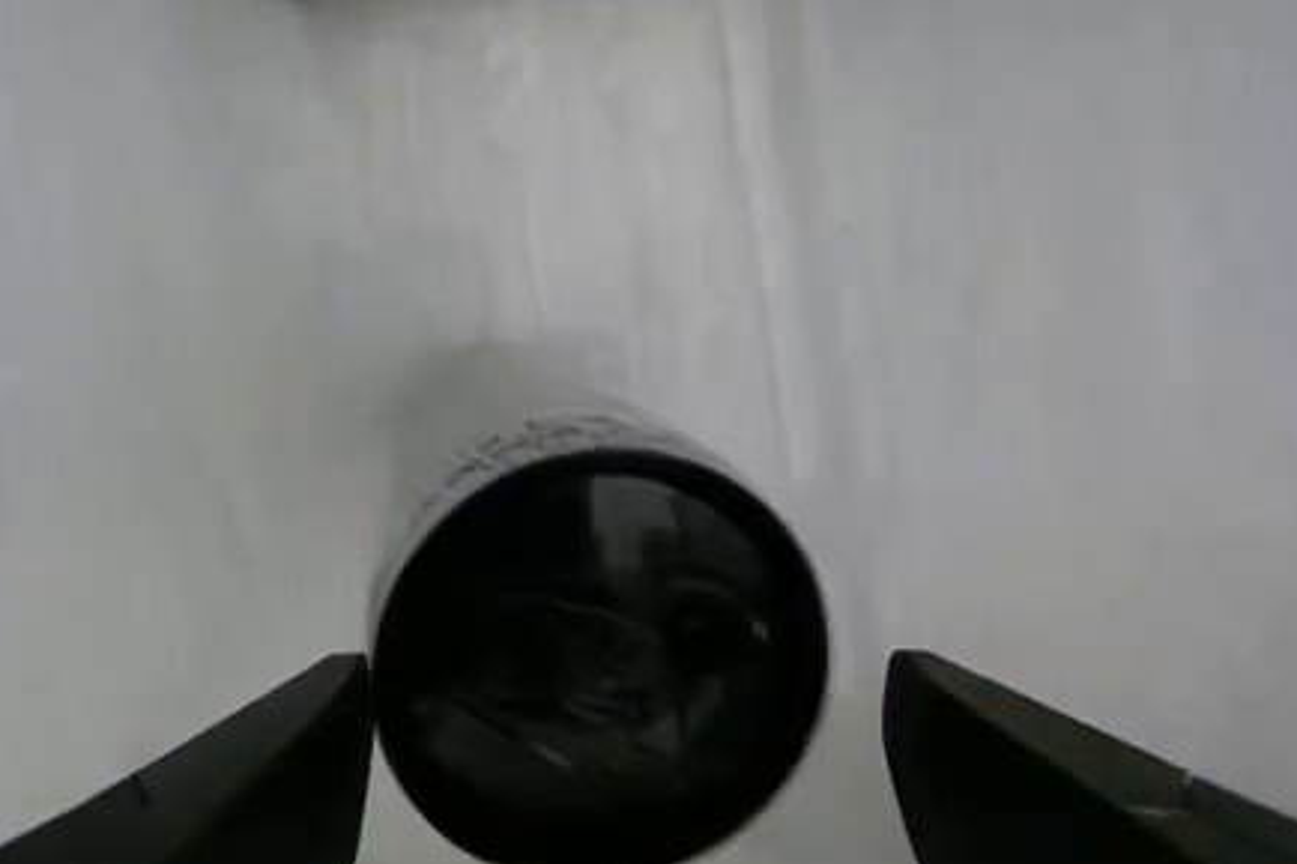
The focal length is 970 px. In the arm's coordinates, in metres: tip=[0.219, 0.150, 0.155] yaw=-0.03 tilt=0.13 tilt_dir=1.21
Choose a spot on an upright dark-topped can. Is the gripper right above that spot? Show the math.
Upright dark-topped can: at (602, 659)
Spot straight below the gripper: (635, 703)
Error right in the image ≈ -0.004 m
Error up in the image ≈ 0.005 m
Image right, in the arm's axes = (cos(yaw), sin(yaw)) = (cos(-0.03), sin(-0.03)) = (1.000, -0.030)
Image up, in the arm's axes = (-sin(yaw), cos(yaw)) = (0.030, 1.000)
Move = error right · image right + error up · image up = -0.004 · (1.000, -0.030) + 0.005 · (0.030, 1.000) = (-0.004, 0.005) m
Target = tip + move = (0.219, 0.150) + (-0.004, 0.005) = (0.215, 0.155) m
Distance to move = √((-0.004)² + 0.005²) = 0.006 m
Lined up (within 0.02 m)? 0.006 < 0.02, so yes
